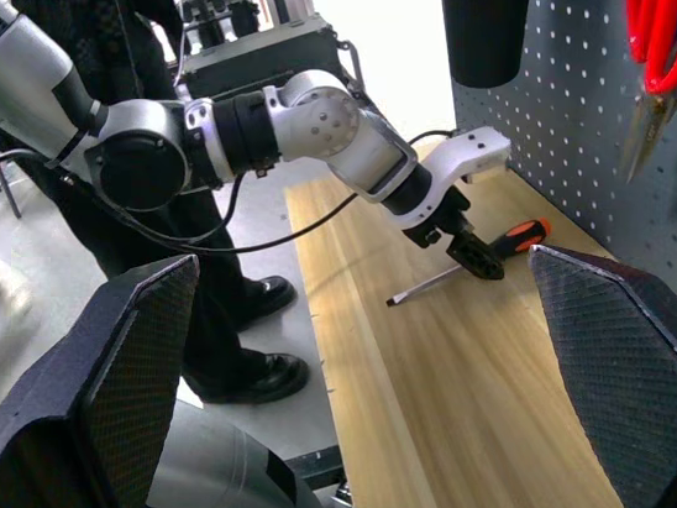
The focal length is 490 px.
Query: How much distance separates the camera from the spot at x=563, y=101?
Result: The z-distance from the camera to the spot at x=563, y=101 is 45.2 centimetres.
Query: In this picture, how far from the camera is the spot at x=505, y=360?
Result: From where the picture was taken, the spot at x=505, y=360 is about 40.4 centimetres away.
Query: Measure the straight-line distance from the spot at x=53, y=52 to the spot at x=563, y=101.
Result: The segment joining the spot at x=53, y=52 and the spot at x=563, y=101 has a length of 42.2 centimetres.
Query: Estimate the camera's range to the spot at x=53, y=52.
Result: From the viewpoint of this photo, the spot at x=53, y=52 is 30.8 centimetres away.
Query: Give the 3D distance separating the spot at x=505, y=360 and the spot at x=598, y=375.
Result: The estimated distance from the spot at x=598, y=375 to the spot at x=505, y=360 is 34.2 centimetres.
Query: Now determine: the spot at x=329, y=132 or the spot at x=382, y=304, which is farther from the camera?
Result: Depth comparison of the spot at x=329, y=132 and the spot at x=382, y=304: the farther is the spot at x=382, y=304.
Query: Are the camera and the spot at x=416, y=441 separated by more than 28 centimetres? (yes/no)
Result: yes
